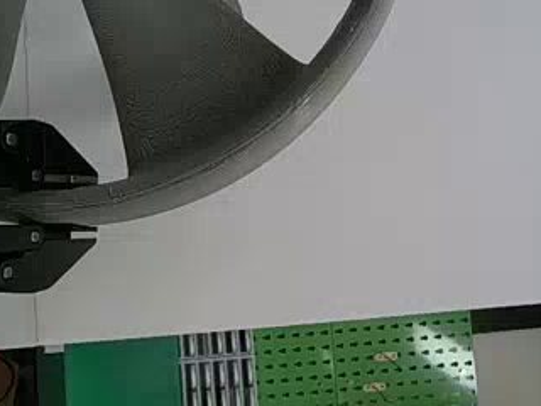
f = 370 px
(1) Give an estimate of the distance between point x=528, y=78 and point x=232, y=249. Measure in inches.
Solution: approx 14.8in
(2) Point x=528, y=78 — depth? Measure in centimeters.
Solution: Its depth is about 42.2cm.
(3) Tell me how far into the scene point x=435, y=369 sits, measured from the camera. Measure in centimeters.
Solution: Roughly 128.0cm.
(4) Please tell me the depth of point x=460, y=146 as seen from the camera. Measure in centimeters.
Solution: 40.9cm from the camera.
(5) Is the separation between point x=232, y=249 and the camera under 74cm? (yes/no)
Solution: yes
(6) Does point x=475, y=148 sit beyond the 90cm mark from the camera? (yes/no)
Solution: no
